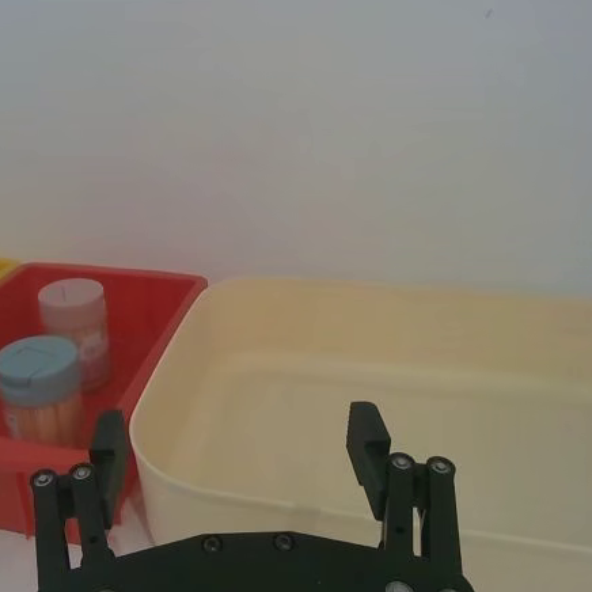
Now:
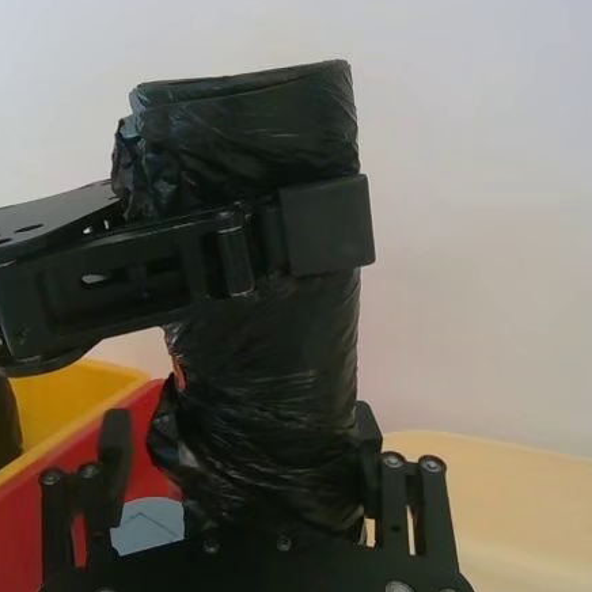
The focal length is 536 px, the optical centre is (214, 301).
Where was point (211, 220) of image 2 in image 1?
moved
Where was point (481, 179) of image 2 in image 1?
[287, 63]
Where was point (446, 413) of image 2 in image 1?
[274, 264]
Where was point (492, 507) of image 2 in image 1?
[306, 323]
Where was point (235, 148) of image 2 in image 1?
moved
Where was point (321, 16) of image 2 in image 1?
out of view
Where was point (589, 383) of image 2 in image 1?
[373, 226]
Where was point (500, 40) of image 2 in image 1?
out of view
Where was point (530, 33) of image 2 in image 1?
out of view
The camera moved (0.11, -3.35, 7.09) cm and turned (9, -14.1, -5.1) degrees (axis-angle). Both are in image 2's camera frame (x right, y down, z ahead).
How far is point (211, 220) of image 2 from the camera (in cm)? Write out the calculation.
Match in image 1: it moved, so can't triangulate
Depth by eye ≈ 10.1 cm
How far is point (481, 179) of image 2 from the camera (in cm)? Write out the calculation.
Match in image 1: (287, 63)
Lens distortion: small
Corrected for the turn = (287, 63) rotated by (-9, 14.1, 5.1) degrees = (439, 159)
Shift in x = 439 - 481 = -42 px
Pixels from centre = 439 - 214 = 225 px
Depth = (focal length * move right - pixels from centre * move ahead) / shift = (536 * 0.11 - 225 * 7.09) / (-42) = (58.96 - 1595.25) / (-42) = -1536.29 / (-42) = 36.6 cm
